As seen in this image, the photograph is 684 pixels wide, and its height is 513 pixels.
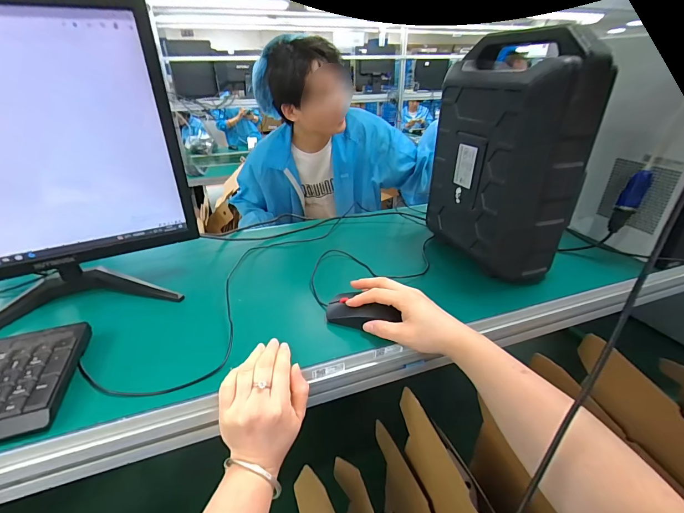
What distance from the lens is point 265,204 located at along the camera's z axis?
111.6 centimetres

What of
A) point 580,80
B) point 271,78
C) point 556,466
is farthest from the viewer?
point 271,78

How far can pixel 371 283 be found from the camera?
444mm

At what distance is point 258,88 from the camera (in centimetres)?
84.8

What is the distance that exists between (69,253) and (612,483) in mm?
639

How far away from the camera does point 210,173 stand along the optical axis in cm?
246.4

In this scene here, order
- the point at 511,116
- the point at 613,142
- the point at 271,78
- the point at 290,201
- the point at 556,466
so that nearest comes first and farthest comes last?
the point at 556,466 → the point at 511,116 → the point at 613,142 → the point at 271,78 → the point at 290,201

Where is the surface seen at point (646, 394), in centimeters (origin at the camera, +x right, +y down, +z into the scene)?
(42.5, 19.3, 47.8)

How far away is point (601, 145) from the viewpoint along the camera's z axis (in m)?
0.593

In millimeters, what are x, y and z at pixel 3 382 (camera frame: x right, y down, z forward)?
(-331, 123, 335)

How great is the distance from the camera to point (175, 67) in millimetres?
2337

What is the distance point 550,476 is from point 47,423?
1.488ft

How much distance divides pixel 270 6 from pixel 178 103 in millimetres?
897

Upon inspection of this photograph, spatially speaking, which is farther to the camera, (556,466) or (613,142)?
(613,142)

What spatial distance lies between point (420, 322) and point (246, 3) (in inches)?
101.41

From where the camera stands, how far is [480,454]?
507 millimetres

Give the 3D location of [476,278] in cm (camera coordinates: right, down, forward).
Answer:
(23.5, 3.9, 60.0)

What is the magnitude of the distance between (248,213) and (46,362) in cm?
81.8

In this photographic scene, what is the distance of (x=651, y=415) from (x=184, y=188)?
2.397ft

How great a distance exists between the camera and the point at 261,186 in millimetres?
1059

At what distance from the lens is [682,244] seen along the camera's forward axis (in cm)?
48.4

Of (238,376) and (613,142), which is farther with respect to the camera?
(613,142)

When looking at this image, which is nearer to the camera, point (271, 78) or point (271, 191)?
point (271, 78)
